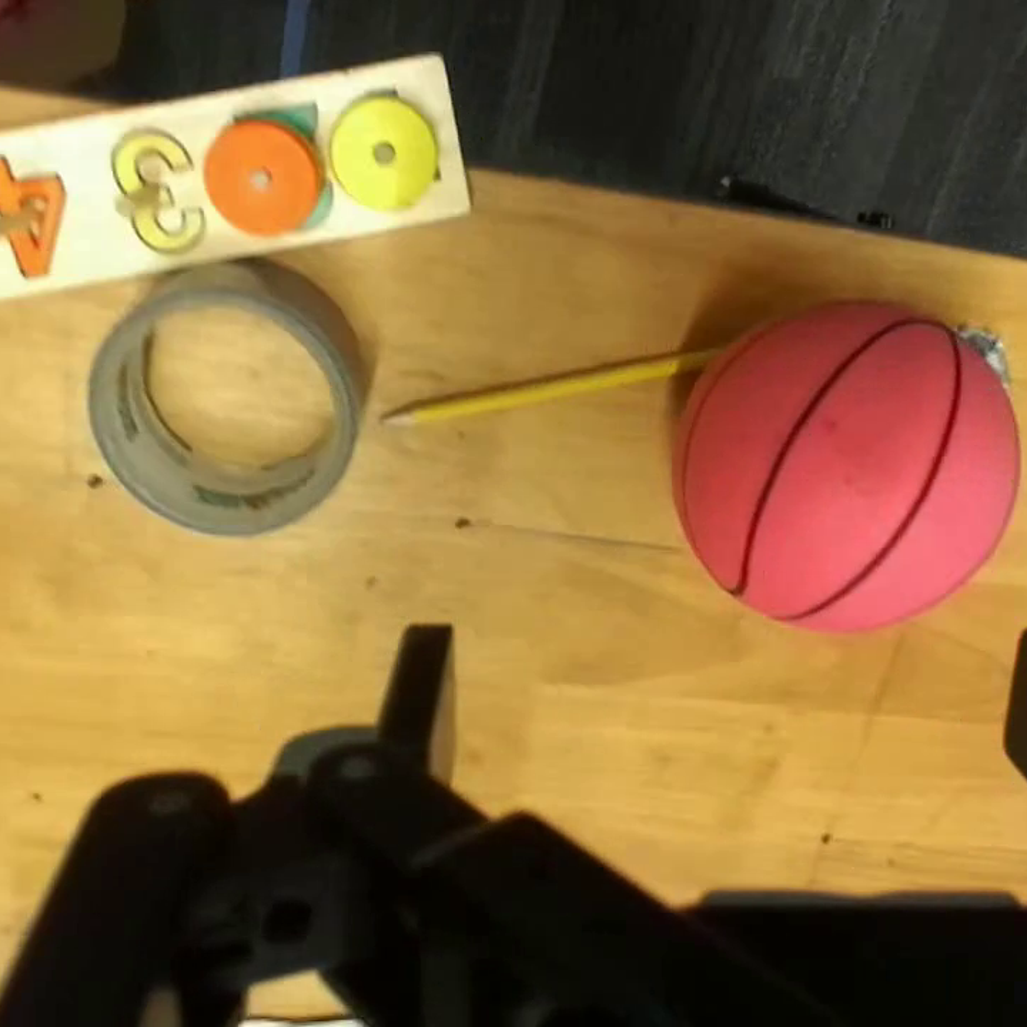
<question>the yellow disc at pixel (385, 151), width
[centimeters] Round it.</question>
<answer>The real width of the yellow disc at pixel (385, 151) is roughly 4 cm.</answer>
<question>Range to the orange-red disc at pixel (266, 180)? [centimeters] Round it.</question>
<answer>The orange-red disc at pixel (266, 180) has a depth from the camera of 34 cm.</answer>
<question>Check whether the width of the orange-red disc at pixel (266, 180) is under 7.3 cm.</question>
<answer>Yes</answer>
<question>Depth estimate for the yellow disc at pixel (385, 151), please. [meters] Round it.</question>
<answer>Seen from the camera, the yellow disc at pixel (385, 151) lies at a depth of 0.35 m.</answer>
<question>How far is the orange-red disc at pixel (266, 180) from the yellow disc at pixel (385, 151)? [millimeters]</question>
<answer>Between the orange-red disc at pixel (266, 180) and the yellow disc at pixel (385, 151), the distance is 41 mm.</answer>
